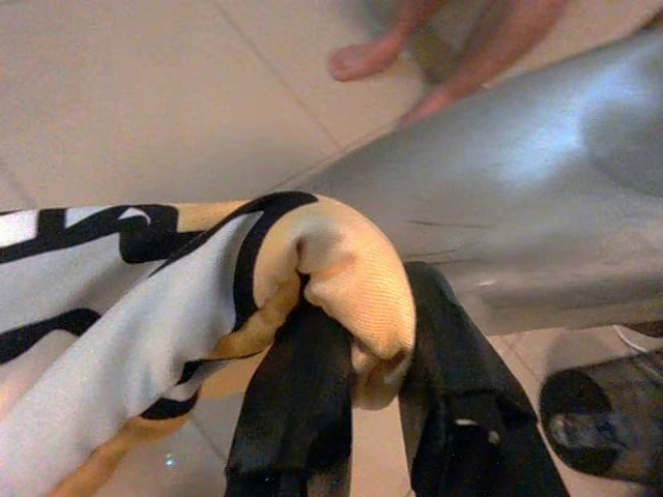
Looking through the camera, the point at (209, 435) is about 24 inches away.
The point at (166, 285) appears at a camera distance of 3 inches.
The point at (209, 345) lies at roughly 3 inches from the camera.
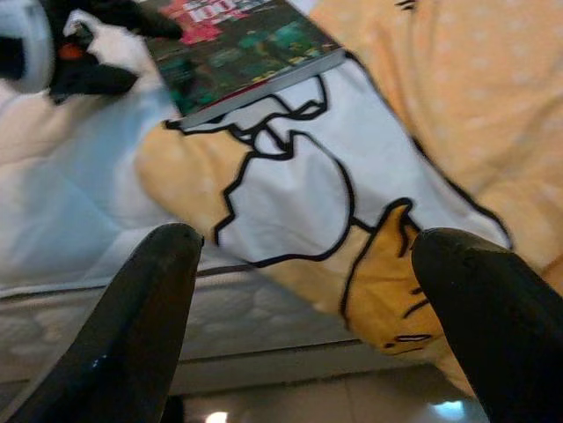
Looking through the camera, the point at (208, 112) is about 10 inches away.
The point at (120, 193) appears at a camera distance of 11 inches.
The point at (67, 244) lies at roughly 11 inches from the camera.
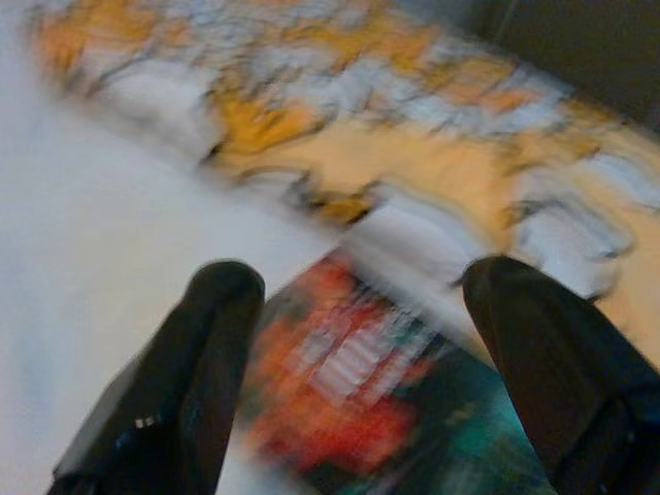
Looking through the camera, the point at (389, 196) is about 13 inches away.
The point at (291, 87) appears at a camera distance of 19 inches.
The point at (32, 316) lies at roughly 9 inches from the camera.
